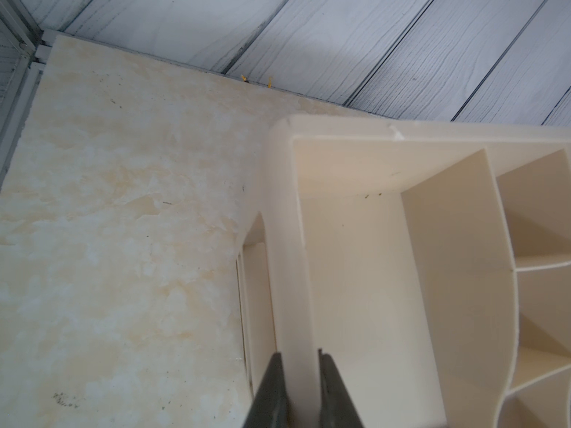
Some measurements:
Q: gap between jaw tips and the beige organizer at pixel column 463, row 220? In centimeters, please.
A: 11.3
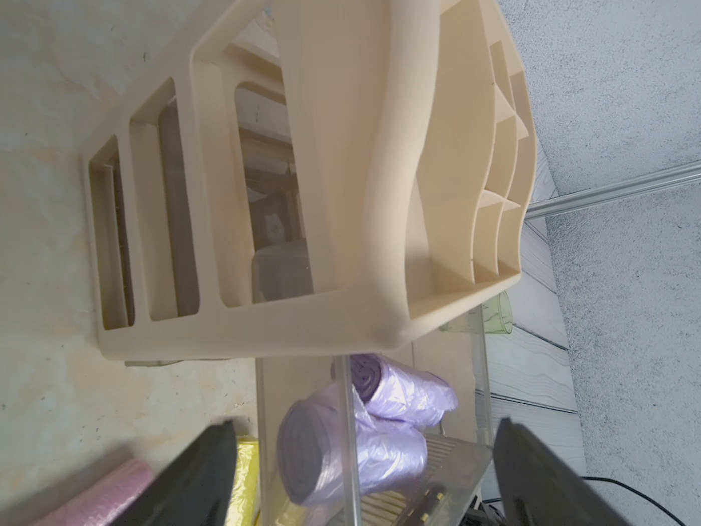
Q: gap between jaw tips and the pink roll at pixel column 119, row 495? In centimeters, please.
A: 22.5
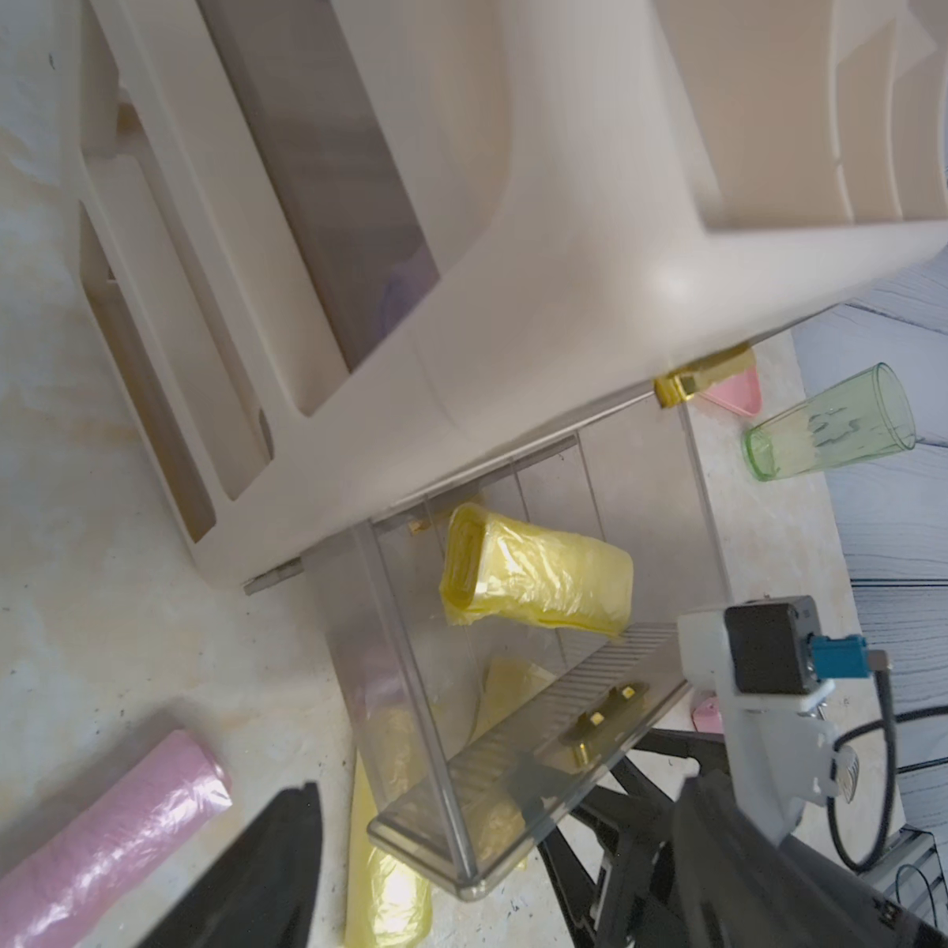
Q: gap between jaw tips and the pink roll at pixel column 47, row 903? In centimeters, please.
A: 18.4
